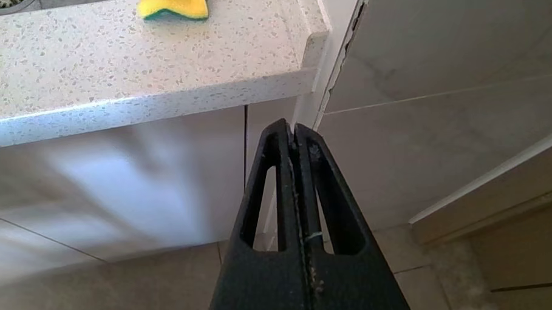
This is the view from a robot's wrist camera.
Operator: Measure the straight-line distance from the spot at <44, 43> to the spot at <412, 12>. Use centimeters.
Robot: 26.9
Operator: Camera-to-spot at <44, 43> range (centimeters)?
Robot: 29.2
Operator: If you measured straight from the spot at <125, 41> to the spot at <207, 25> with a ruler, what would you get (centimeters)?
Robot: 6.6
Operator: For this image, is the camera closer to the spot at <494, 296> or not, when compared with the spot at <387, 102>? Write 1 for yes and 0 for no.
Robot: 0
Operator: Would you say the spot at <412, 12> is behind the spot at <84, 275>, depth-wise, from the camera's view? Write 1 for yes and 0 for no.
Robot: 0
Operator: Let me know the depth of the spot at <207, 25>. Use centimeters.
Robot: 30.9
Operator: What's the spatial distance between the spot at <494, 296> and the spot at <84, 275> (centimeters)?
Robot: 118.5
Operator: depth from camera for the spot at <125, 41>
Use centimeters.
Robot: 29.8
